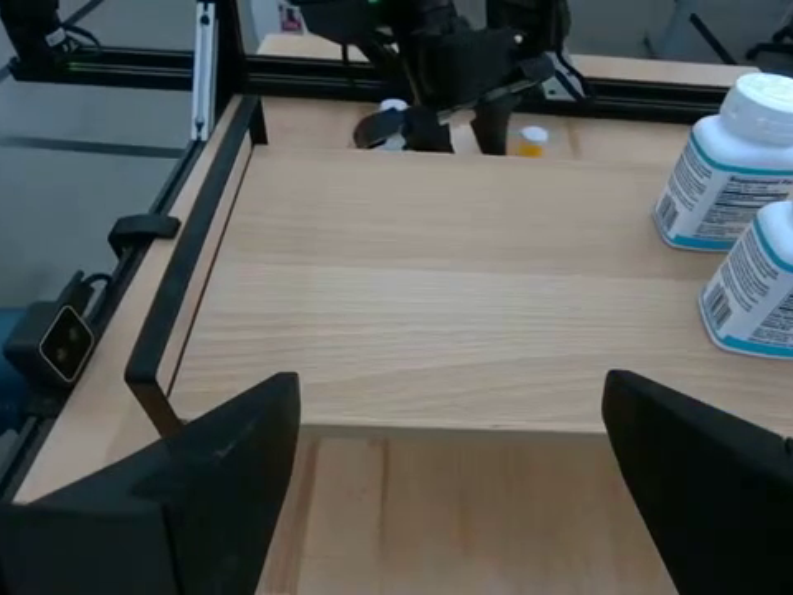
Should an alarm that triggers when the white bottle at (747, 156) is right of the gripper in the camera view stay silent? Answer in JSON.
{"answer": "no"}
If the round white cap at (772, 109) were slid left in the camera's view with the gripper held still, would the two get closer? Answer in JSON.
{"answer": "yes"}
